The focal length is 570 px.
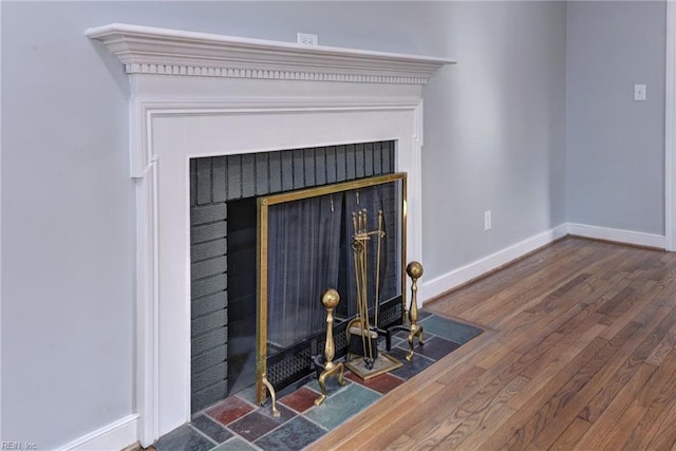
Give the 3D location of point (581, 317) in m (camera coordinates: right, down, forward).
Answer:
(1.13, 0.43, 2.67)

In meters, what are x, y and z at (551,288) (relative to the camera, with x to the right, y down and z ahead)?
(1.16, 0.34, 3.11)

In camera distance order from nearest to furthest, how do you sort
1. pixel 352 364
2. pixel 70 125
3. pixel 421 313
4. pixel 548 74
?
pixel 70 125 < pixel 352 364 < pixel 421 313 < pixel 548 74

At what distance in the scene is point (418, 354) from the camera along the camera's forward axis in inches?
89.7

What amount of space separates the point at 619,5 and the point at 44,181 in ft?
12.7

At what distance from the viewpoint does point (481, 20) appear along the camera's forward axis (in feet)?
10.2

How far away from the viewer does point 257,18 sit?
1905mm

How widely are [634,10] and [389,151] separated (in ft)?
8.06

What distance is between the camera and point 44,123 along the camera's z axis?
1396 millimetres

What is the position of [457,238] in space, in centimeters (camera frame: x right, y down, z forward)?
(64, 7, 309)

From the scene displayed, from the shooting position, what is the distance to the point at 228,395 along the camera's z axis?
1.94m

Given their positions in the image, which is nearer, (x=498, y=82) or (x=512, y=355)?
(x=512, y=355)

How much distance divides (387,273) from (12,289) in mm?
1473

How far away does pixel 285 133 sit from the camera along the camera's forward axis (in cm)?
195

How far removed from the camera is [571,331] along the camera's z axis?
2506mm

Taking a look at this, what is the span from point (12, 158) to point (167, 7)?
24.4 inches

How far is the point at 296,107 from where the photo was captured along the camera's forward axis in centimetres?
197

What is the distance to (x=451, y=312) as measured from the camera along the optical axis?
2.75 metres

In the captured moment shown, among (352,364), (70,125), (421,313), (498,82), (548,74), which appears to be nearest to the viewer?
(70,125)

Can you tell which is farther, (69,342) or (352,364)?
(352,364)

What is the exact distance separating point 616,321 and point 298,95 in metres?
1.77

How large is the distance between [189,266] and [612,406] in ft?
4.65
